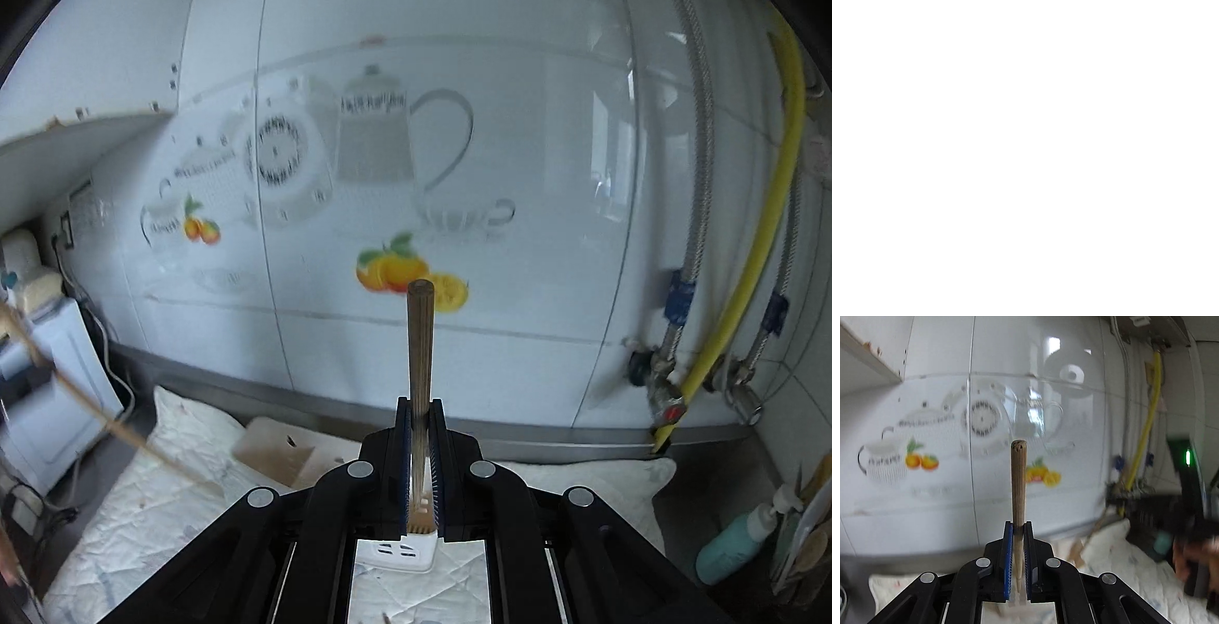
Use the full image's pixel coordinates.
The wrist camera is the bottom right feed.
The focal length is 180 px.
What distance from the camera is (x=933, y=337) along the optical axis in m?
0.230

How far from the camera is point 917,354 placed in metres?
0.229

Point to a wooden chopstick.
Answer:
(1018, 482)

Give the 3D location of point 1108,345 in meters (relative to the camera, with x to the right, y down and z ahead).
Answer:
(0.225, -0.349, 0.382)

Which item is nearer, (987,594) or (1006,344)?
(987,594)

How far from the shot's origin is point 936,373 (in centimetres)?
25.6

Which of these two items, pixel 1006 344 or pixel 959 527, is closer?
pixel 1006 344

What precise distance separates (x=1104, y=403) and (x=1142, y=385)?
0.727 ft

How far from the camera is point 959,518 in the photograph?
33.9 cm

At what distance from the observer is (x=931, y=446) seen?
0.936ft

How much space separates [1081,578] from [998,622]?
34.8cm

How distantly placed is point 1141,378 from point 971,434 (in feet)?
1.819

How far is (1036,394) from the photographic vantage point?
0.341 metres

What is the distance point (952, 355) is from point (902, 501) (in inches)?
11.42

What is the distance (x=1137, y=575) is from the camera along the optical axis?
1.256 feet

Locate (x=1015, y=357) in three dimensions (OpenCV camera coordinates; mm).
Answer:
(-23, -220, 305)

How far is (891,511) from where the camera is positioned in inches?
10.78

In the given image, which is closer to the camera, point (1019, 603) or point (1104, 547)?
point (1019, 603)
